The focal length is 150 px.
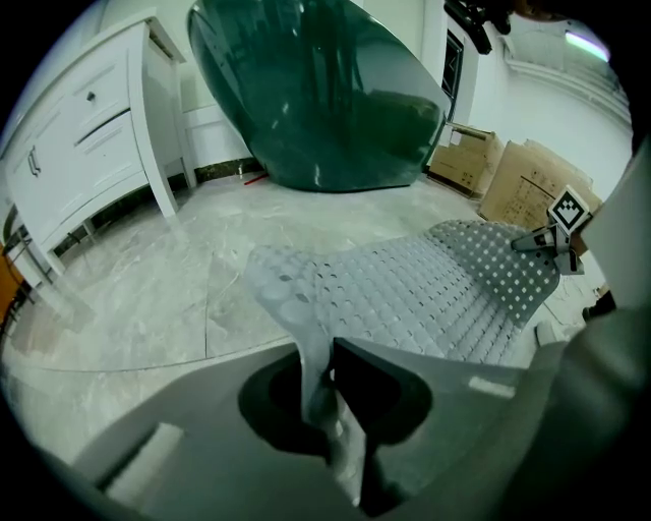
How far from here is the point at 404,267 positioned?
289 mm

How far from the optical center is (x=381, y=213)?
468 mm

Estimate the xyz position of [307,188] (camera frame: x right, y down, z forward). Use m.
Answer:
(-0.071, -0.282, 0.545)

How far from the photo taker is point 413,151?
54.1cm

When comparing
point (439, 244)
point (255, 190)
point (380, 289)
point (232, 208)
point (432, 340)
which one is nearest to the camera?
point (432, 340)

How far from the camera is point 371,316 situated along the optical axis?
21.1 centimetres

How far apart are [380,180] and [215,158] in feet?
2.980

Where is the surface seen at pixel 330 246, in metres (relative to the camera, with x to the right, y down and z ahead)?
(0.008, -0.035, 0.325)

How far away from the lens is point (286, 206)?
0.461 metres

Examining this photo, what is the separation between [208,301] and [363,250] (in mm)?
305

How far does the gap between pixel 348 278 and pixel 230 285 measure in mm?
204

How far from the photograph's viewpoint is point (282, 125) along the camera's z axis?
333mm

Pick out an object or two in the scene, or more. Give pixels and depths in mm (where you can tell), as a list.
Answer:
- white cabinet (92, 131)
- dark green bathtub (326, 91)
- mat (427, 294): 243 mm

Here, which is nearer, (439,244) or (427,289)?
(427,289)

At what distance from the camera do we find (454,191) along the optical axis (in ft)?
3.059

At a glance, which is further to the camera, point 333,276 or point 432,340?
point 333,276

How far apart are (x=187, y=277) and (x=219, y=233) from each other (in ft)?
0.482

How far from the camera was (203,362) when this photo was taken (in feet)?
0.483
